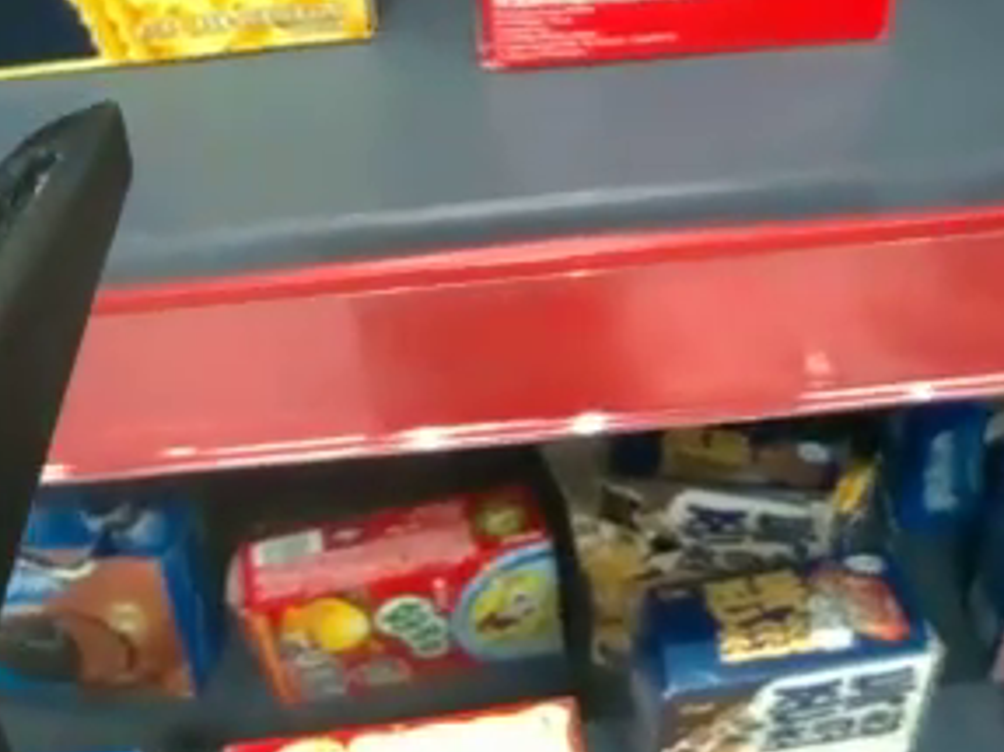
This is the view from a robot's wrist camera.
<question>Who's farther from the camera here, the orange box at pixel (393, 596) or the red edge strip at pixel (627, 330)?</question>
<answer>The orange box.</answer>
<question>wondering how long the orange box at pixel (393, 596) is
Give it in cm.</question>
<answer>15.6 cm.</answer>
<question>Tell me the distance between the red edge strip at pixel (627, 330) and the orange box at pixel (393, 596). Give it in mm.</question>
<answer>372 mm.</answer>
